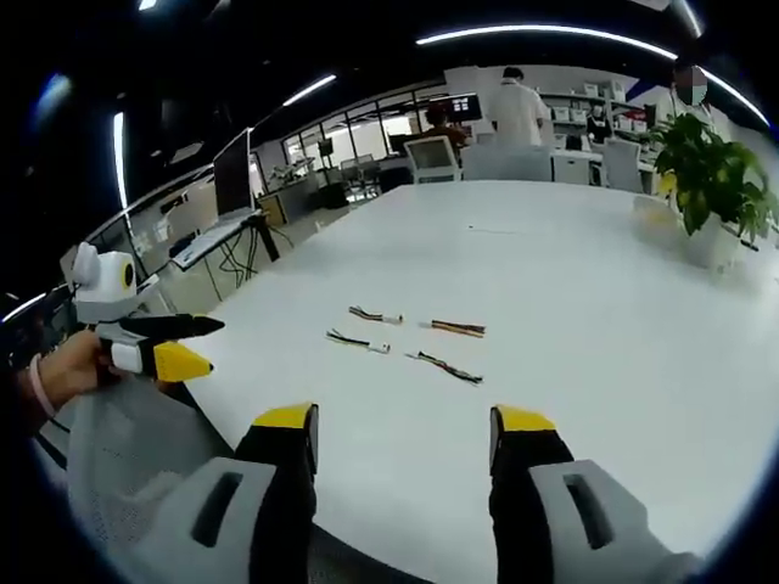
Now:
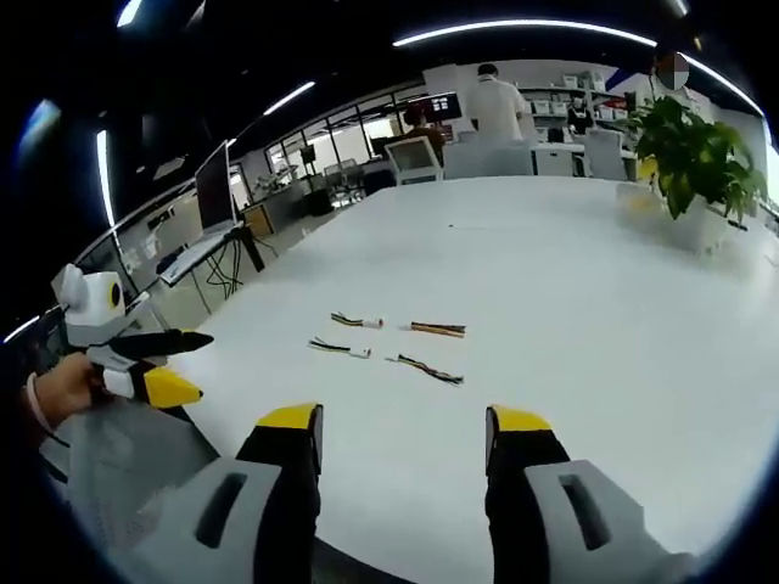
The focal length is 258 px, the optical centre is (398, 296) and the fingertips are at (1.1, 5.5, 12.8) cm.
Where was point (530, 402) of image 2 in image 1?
[539, 402]
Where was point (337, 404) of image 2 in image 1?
[353, 398]
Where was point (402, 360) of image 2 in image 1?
[422, 357]
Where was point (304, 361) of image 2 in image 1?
[320, 353]
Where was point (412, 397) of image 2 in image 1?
[429, 394]
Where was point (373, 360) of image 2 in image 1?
[392, 356]
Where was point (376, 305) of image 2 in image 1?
[394, 301]
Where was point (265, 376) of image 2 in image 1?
[279, 366]
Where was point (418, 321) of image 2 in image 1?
[438, 319]
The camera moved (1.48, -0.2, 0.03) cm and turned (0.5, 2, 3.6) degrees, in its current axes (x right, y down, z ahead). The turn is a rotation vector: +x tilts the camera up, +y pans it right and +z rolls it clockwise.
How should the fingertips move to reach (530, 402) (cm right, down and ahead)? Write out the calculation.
In image 1: (539, 402)
Lens distortion: too large to triangulate
Depth ≈ 19.4 cm
Right of the camera ≈ 11.7 cm
Down from the camera ≈ 9.4 cm
Offset = (right, down, depth) - fingertips = (11.7, 9.4, 19.4) - (1.1, 5.5, 12.8) = (10.6, 3.9, 6.6) cm
Between the fingers? no
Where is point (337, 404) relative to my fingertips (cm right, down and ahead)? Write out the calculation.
In image 1: (353, 398)
Lens distortion: too large to triangulate
Depth ≈ 24.6 cm
Right of the camera ≈ -6.3 cm
Down from the camera ≈ 11.3 cm
Offset = (right, down, depth) - fingertips = (-6.3, 11.3, 24.6) - (1.1, 5.5, 12.8) = (-7.4, 5.8, 11.8) cm
Between the fingers? no
